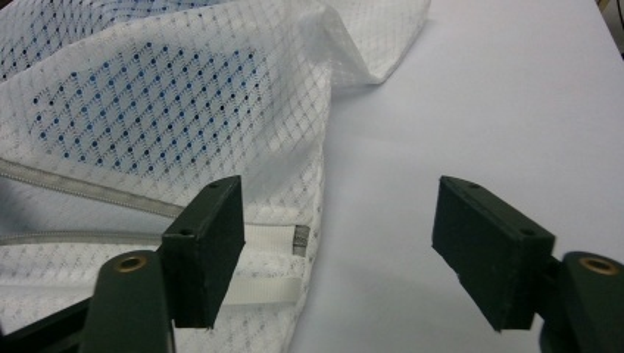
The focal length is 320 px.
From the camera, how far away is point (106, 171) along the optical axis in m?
0.164

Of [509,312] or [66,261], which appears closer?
[509,312]

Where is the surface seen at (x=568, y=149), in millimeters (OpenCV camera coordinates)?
(139, -15, 172)

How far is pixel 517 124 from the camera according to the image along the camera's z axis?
7.34 inches

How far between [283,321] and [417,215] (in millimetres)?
77

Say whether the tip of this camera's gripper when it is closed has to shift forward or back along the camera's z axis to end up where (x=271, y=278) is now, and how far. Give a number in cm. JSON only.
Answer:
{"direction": "forward", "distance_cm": 2.2}

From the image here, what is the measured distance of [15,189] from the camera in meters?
0.161

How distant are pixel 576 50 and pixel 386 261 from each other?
0.225 m

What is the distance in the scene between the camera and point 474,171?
16.6 centimetres

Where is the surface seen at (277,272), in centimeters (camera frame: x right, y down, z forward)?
(-1.4, 4.1, 13.6)

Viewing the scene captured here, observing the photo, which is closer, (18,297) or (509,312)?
(509,312)

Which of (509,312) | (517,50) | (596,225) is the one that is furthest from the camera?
(517,50)

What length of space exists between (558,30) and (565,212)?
184 millimetres

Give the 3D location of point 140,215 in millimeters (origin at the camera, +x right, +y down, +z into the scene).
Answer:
(-85, 20, 159)

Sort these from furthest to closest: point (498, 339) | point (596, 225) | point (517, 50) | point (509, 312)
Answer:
point (517, 50) → point (596, 225) → point (498, 339) → point (509, 312)

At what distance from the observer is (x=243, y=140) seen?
169 millimetres

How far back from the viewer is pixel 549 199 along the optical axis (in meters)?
0.152

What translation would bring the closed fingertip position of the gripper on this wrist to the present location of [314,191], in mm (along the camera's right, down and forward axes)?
(-7, 2, 51)

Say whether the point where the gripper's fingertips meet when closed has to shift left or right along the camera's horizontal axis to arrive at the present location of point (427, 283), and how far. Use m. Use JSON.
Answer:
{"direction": "right", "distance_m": 0.039}

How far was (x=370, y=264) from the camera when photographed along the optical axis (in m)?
0.137

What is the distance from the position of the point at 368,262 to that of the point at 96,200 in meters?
0.139

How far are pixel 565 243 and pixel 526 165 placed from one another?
0.149ft

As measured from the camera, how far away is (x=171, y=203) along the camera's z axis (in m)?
0.164

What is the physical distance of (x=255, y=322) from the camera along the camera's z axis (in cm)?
12.3

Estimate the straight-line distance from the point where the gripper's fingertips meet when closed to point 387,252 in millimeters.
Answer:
46

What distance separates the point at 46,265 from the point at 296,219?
0.378 feet
